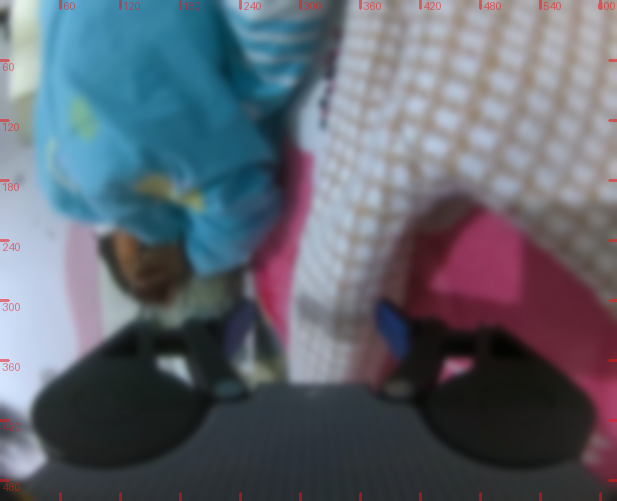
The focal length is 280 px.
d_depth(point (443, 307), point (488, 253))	34mm.
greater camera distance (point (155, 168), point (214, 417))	Point (155, 168).
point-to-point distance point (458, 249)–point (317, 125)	175mm.
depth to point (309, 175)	294mm.
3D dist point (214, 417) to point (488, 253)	151mm.
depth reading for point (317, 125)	261mm.
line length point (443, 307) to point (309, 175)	187mm.
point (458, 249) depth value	156mm.
